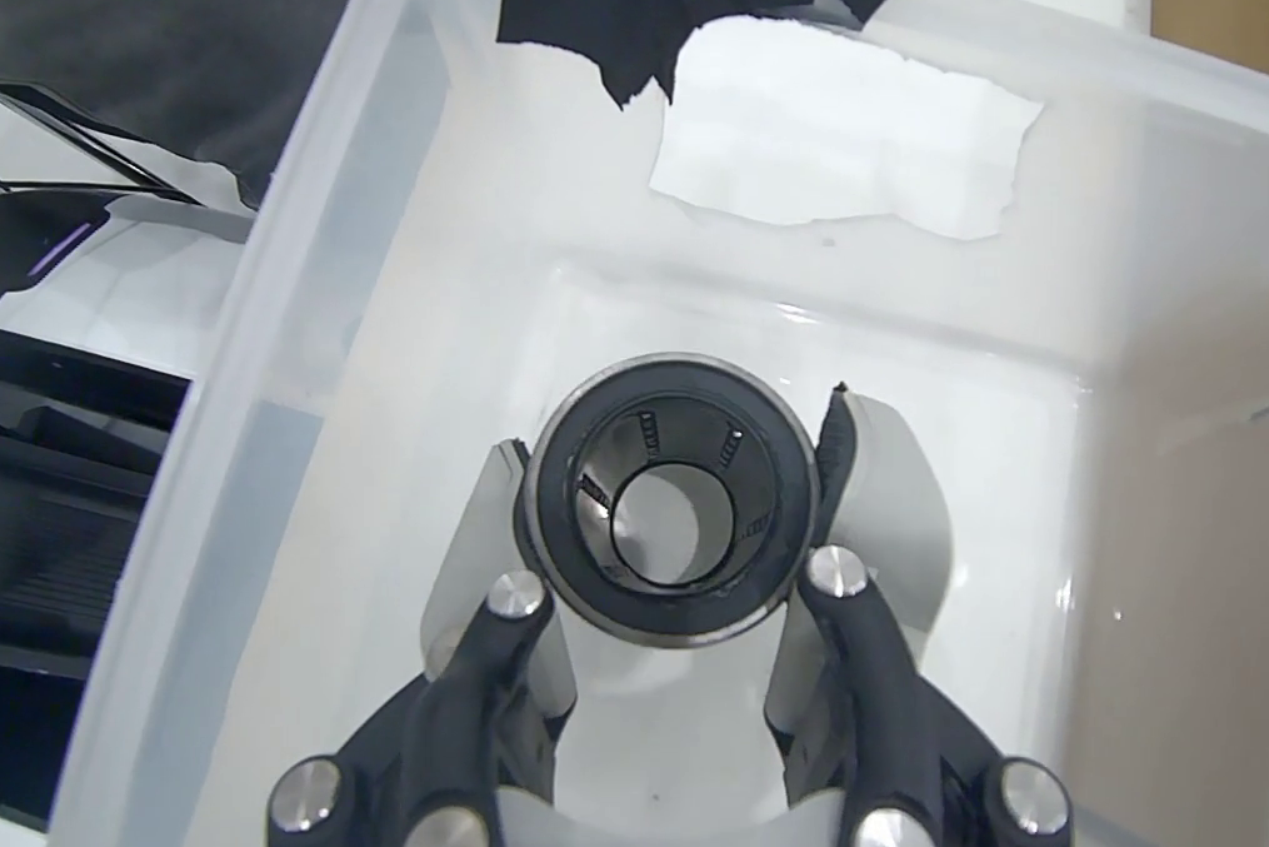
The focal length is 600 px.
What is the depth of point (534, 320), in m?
0.181
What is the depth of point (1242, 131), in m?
0.093
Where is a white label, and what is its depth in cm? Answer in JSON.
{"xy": [835, 133], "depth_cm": 11.7}
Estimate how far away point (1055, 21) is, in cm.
8.9
